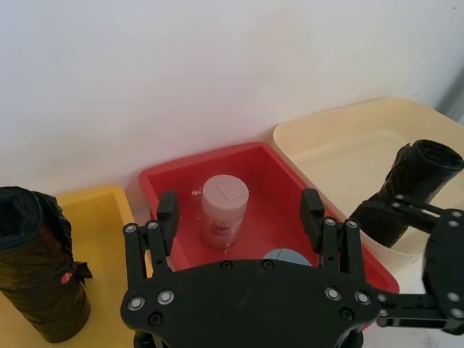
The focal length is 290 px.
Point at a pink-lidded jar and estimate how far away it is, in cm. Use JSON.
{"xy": [225, 210], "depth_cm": 29.5}
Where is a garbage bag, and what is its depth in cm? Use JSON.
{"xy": [428, 163], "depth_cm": 25.9}
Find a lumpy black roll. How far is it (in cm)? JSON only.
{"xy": [40, 268], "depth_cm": 18.2}
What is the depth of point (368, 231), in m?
0.31
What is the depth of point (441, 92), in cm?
67.1
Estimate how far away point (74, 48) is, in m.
0.23
